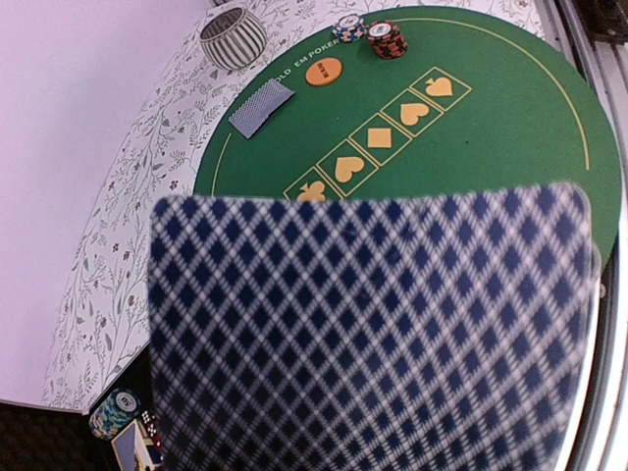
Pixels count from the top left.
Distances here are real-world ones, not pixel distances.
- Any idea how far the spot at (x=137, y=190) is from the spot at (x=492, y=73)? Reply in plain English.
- I get 51.7 centimeters.
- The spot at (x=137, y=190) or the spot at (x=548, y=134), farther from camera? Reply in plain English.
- Probably the spot at (x=137, y=190).
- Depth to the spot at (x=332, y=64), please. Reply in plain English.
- Somewhere near 39.1 centimeters.
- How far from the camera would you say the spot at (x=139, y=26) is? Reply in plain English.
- Roughly 55.2 centimeters.
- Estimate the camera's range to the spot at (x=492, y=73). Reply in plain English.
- Somewhere near 29.5 centimeters.
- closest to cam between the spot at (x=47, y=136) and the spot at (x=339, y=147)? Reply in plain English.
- Going with the spot at (x=339, y=147).
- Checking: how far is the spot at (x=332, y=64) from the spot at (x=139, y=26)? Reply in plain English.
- About 47.4 centimeters apart.
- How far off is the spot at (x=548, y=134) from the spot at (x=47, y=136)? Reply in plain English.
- It's about 71.0 centimeters.
